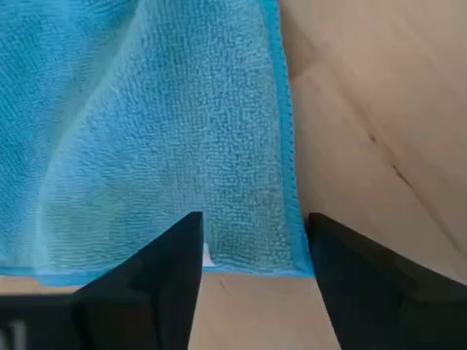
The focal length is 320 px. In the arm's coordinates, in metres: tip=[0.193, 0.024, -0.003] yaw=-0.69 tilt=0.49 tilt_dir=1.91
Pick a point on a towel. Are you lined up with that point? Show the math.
Towel: pixel (107, 108)
Where the gripper would land: (265, 227)
Gap right in the image ≈ -0.063 m
Gap up in the image ≈ 0.042 m
Image right, in the arm's axes = (cos(yaw), sin(yaw)) = (cos(-0.69), sin(-0.69)) = (0.771, -0.637)
Image up, in the arm's axes = (-sin(yaw), cos(yaw)) = (0.637, 0.771)
Move = gap right · image right + gap up · image up = -0.063 · (0.771, -0.637) + 0.042 · (0.637, 0.771) = (-0.022, 0.073) m
Target = tip + move = (0.193, 0.024) + (-0.022, 0.073) = (0.171, 0.097) m
Distance to move = √((-0.022)² + 0.073²) = 0.076 m
Lined up (within 0.02 m)? 0.076 ≥ 0.02, so no
